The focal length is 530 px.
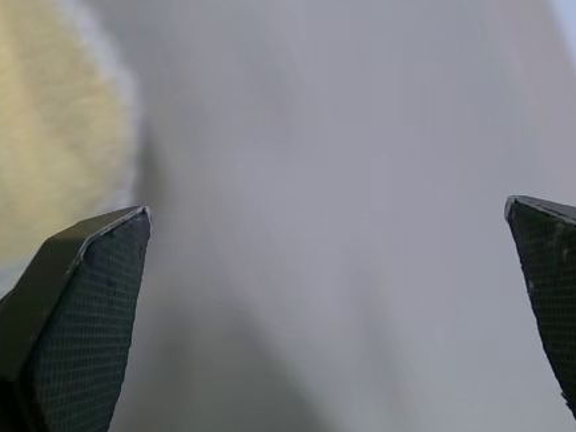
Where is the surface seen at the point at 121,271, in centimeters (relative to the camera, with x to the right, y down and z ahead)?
(-2.8, 0.9, 8.7)

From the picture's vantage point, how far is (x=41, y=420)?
0.201 ft

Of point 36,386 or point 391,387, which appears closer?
point 36,386

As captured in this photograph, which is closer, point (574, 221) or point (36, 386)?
point (36, 386)

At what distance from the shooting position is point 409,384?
21.6 centimetres

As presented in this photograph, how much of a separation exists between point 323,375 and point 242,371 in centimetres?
3.9

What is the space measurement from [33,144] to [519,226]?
0.119 meters

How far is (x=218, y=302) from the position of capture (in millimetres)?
160

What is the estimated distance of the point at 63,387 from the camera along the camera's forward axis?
6.6 cm

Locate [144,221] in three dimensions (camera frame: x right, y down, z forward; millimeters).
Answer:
(-28, 1, 101)

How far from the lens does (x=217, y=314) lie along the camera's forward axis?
158 mm

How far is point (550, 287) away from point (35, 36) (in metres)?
0.143

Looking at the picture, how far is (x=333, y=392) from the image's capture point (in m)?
0.187

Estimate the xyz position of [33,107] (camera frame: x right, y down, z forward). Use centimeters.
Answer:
(-6.9, -3.0, 13.9)

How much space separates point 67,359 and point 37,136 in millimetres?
91

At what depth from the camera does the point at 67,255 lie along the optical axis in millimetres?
72

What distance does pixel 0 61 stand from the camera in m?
0.137

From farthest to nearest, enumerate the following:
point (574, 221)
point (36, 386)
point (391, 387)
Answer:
point (391, 387)
point (574, 221)
point (36, 386)

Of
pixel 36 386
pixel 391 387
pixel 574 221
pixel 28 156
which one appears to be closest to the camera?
pixel 36 386

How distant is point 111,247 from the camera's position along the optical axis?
3.28 inches

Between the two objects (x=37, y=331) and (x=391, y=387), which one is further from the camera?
(x=391, y=387)

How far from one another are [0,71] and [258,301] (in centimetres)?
10.2
